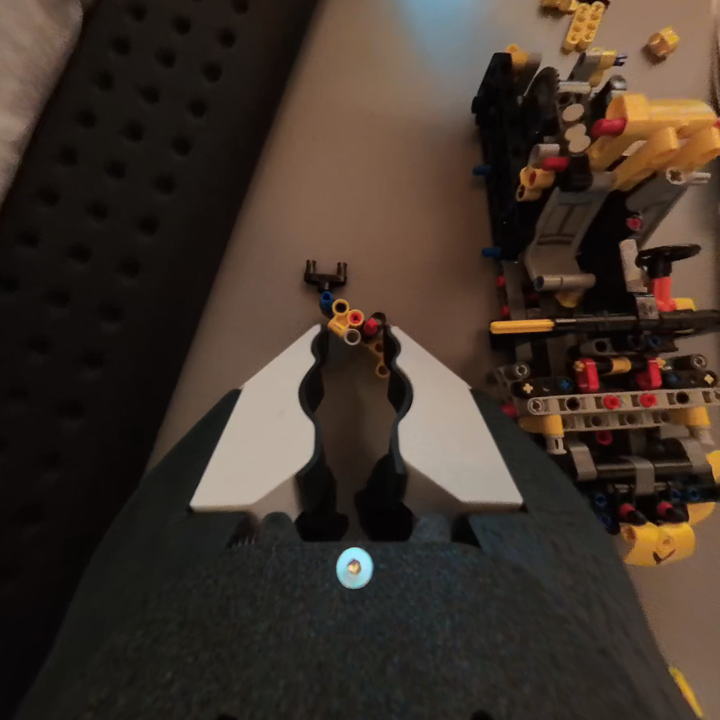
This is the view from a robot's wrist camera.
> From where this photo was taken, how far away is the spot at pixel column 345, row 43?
~183 millimeters
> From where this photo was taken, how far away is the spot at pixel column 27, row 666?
~115 millimeters
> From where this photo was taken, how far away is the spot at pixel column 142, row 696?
~38 millimeters
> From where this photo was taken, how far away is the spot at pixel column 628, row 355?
~134 millimeters
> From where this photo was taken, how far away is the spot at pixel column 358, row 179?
~170 millimeters
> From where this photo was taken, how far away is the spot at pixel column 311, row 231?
~164 millimeters
